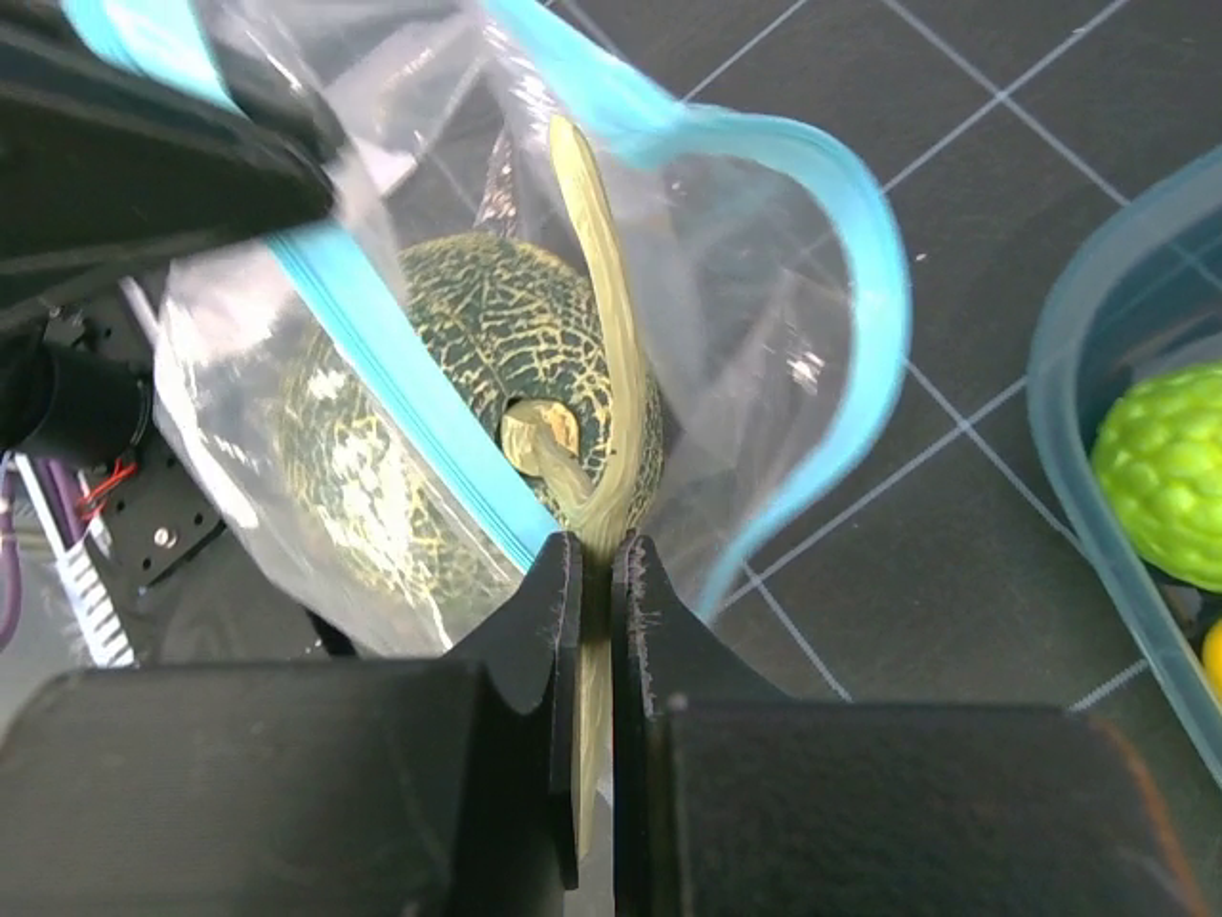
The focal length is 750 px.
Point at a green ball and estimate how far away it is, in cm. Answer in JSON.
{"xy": [1156, 459], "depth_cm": 23.8}
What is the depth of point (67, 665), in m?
0.423
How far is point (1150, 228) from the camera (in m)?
0.230
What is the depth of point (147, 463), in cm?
41.6
